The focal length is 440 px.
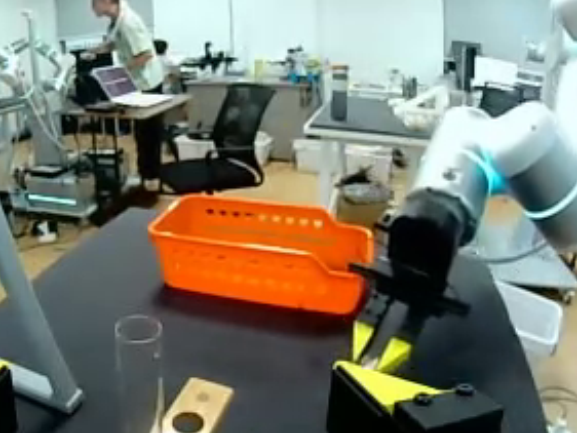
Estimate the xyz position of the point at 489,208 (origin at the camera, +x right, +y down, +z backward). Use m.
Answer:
(1.657, -0.058, -3.285)

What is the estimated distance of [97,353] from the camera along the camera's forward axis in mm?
437

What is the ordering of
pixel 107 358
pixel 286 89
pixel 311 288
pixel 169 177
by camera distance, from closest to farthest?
pixel 107 358 < pixel 311 288 < pixel 169 177 < pixel 286 89

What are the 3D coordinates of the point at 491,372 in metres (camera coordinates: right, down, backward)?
(0.251, 0.177, -0.455)

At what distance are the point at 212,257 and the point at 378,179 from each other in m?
2.63

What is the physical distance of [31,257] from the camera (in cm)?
210.8

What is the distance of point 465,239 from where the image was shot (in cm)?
47.4

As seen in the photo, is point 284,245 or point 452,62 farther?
point 452,62

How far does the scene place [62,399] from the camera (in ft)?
1.13

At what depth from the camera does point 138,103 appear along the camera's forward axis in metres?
2.38

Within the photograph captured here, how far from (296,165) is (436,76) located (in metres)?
2.35

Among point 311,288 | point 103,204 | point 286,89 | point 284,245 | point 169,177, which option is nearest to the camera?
point 311,288

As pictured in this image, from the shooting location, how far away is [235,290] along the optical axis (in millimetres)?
560

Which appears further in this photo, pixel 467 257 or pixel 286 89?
pixel 286 89

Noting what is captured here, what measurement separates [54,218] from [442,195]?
2624mm

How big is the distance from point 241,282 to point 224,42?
517.2 centimetres

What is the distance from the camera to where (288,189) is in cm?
340.3

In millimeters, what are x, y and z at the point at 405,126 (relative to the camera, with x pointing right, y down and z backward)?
(533, -387, -1865)

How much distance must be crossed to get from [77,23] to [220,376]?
20.798 ft

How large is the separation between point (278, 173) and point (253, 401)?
346.0cm

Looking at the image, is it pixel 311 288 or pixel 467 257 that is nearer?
pixel 311 288

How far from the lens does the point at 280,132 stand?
4.04 m

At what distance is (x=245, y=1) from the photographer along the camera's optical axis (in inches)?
192.67
